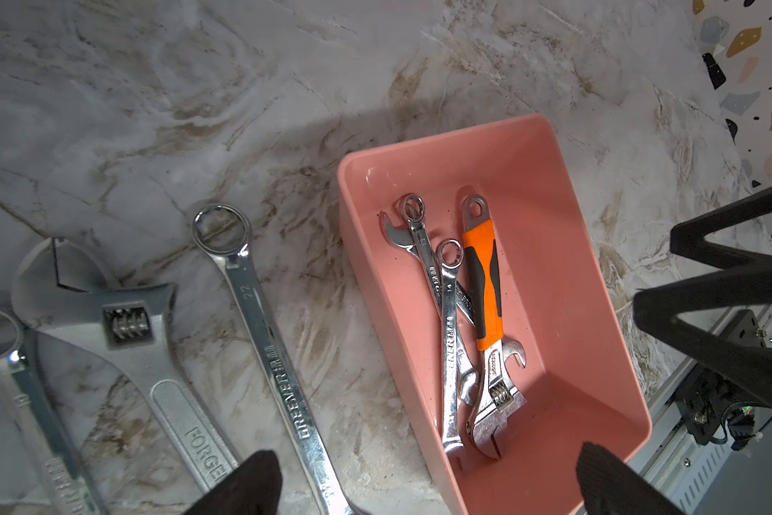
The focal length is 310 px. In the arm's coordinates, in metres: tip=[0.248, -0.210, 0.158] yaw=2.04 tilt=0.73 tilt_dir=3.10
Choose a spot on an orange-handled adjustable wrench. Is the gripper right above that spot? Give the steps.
Orange-handled adjustable wrench: pixel (483, 286)
Spot straight below the gripper: (350, 389)
Offset right in the image: about 0.099 m
Offset up in the image: about 0.073 m
Image right, in the arm's axes = (cos(yaw), sin(yaw)) = (cos(2.04), sin(2.04)) = (-0.452, 0.892)
Image up, in the arm's axes = (-sin(yaw), cos(yaw)) = (-0.892, -0.452)
Move = offset right * image right + offset up * image up = 0.099 * (-0.452, 0.892) + 0.073 * (-0.892, -0.452) = (-0.110, 0.055) m
Target = tip + move = (0.248, -0.210) + (-0.110, 0.055) = (0.138, -0.155) m
Distance to move = sqrt((-0.110)^2 + 0.055^2) = 0.123 m
Lined up (within 0.02 m)? 0.123 >= 0.02, so no
